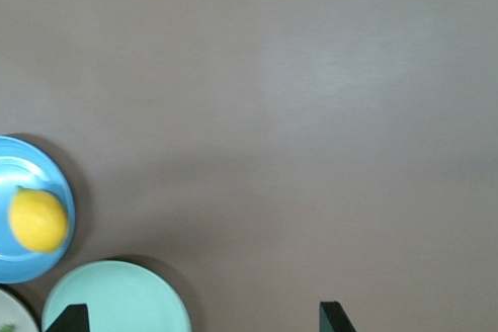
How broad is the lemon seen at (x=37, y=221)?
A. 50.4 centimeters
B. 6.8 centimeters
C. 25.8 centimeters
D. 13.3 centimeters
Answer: B
